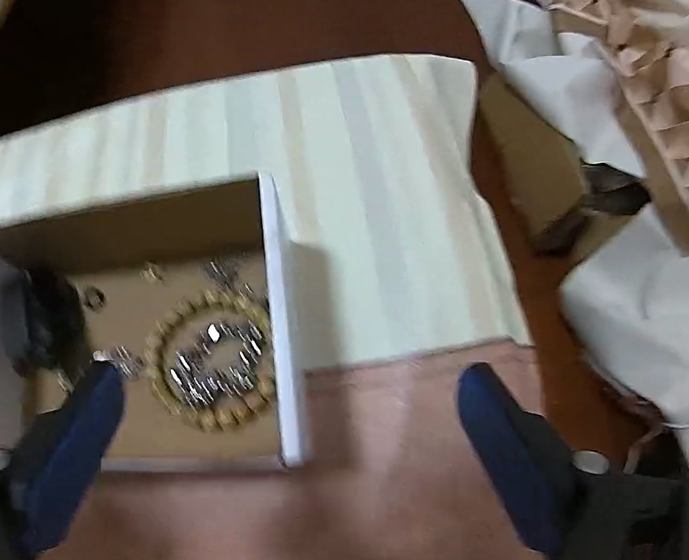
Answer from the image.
Question: What depth would a depth sensor at the camera report for the spot at (141, 309)? Reply in plain English.
Answer: It's roughly 24.0 centimetres from the lens.

Question: What's the as-the-crow-flies distance from the spot at (269, 425) to the spot at (264, 206)? Reply in plain English.
Answer: Looks like 11.0 centimetres.

Question: delta depth the spot at (523, 131) vs the spot at (36, 348)? Reply in plain English.
Answer: Approximately 44.1 centimetres.

Question: Tell me if the spot at (269, 425) is farther away than the spot at (269, 47).
Answer: No.

